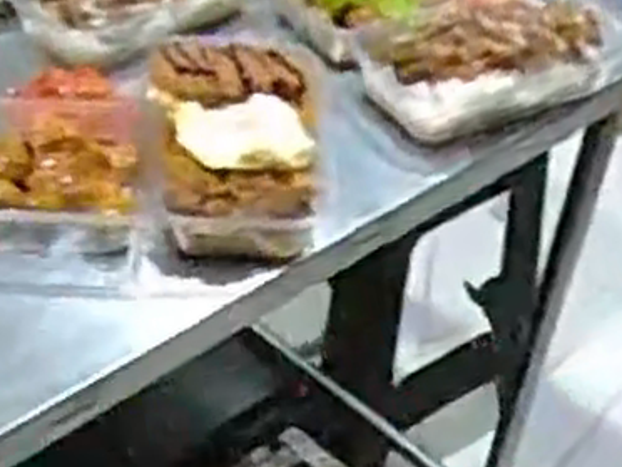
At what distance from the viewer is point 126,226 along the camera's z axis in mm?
670

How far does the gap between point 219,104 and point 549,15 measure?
25.1 centimetres

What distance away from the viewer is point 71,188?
70.7 cm

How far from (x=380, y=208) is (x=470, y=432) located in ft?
3.06

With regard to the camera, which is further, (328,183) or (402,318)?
(402,318)

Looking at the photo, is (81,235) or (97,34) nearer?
(81,235)

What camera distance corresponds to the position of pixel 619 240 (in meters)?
1.84

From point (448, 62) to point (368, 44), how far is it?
0.170 feet

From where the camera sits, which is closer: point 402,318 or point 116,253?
point 116,253

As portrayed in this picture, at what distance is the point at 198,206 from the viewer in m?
0.68

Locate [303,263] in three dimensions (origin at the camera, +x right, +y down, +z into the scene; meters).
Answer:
(-0.005, 0.017, 0.710)

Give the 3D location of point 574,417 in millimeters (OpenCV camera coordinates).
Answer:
(354, 250, 1710)

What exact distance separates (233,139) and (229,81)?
0.151 feet

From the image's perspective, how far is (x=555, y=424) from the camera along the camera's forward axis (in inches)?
67.08

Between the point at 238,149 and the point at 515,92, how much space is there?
189 millimetres

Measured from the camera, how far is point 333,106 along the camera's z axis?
76.4cm

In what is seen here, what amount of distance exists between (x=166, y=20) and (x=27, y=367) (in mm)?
315

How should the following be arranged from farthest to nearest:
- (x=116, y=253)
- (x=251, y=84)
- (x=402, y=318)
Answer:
(x=402, y=318), (x=251, y=84), (x=116, y=253)

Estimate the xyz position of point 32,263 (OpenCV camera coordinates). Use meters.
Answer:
(-0.157, 0.017, 0.682)

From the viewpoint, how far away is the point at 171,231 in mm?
674

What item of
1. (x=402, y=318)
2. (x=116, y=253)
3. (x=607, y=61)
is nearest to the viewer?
(x=116, y=253)

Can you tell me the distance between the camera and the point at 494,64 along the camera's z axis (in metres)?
0.80

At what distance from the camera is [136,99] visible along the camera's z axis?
2.379ft
